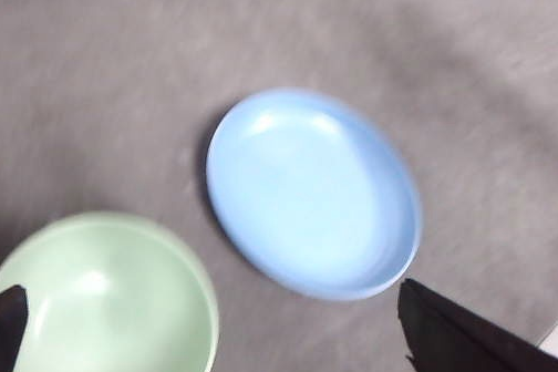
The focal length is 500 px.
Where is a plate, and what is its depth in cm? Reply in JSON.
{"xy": [312, 192], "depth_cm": 45.2}
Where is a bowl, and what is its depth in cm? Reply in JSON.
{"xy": [105, 323], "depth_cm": 34.4}
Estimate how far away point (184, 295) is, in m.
0.344
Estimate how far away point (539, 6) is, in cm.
77.7
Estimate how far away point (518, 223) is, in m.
0.527
